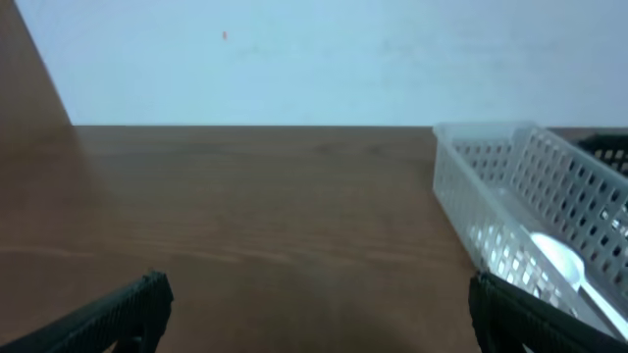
### Still short of the white basket at pixel 522,185 after the jaws advance 14 cm straight ahead? Answer yes or no.
Yes

### What's the distance from the claw tips to the black basket at pixel 606,146? In cm, please. Answer in a sentence.
Measured at the fingertips, my distance to the black basket at pixel 606,146 is 42.7 cm.

### In this image, how far are the gripper's fingertips from the white spoon at pixel 563,258? In cm, please. Answer in a sentence.
The Euclidean distance from the gripper fingertips to the white spoon at pixel 563,258 is 31.0 cm.

### Is the white basket at pixel 522,185 left or right of the robot hand? Answer in a sentence.
Compared with the jaws, the white basket at pixel 522,185 is off to the right.

